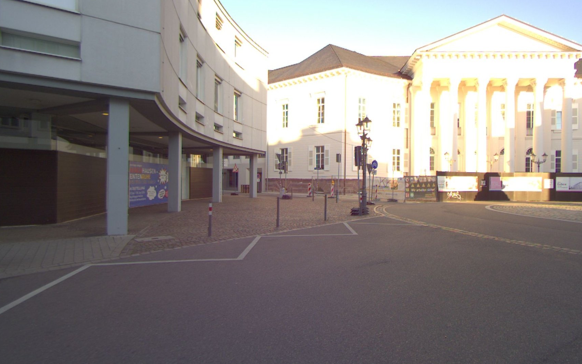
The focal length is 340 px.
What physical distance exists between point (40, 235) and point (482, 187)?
32.1 m

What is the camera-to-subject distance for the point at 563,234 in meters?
8.92

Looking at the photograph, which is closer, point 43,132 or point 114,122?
point 114,122

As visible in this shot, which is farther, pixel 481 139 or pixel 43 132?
pixel 481 139

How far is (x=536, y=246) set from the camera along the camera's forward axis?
7229 mm

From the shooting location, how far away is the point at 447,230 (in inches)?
376

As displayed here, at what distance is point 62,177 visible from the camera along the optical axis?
36.2ft

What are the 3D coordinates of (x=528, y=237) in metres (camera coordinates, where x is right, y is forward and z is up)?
(6.15, 8.44, -1.38)

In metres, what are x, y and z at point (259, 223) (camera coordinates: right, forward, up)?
(-1.01, 11.08, -1.30)

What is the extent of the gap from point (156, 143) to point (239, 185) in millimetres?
21940

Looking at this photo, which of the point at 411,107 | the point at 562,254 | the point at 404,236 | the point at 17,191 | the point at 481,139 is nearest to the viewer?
the point at 562,254

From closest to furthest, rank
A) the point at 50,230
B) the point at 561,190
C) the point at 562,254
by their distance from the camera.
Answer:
the point at 562,254
the point at 50,230
the point at 561,190

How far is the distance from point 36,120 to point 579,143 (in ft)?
162

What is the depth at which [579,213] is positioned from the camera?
13.5m

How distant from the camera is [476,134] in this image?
1386 inches

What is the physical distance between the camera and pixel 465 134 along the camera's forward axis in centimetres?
3846

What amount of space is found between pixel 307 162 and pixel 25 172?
30.1 m

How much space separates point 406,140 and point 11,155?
37155mm

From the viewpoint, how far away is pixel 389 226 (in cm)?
1040

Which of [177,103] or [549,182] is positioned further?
[549,182]

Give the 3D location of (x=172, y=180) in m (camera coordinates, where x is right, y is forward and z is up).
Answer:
(-5.32, 15.35, 0.05)

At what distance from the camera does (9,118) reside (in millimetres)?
12368

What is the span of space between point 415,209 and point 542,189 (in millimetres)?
21643
